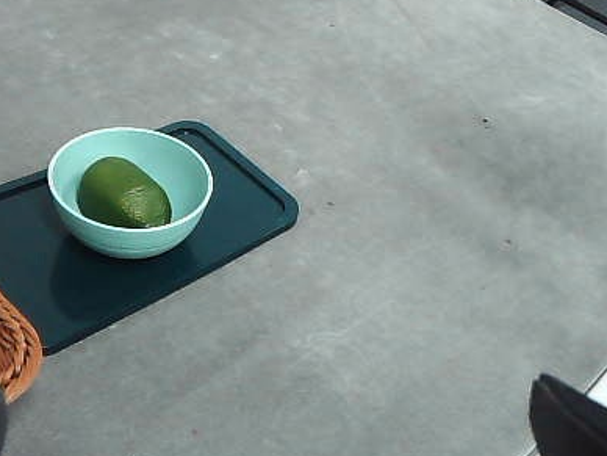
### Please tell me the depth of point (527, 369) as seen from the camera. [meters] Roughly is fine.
0.55

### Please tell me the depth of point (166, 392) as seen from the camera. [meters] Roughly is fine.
0.47

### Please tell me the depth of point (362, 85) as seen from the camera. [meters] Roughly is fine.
0.82

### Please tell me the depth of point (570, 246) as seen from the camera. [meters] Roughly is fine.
0.67

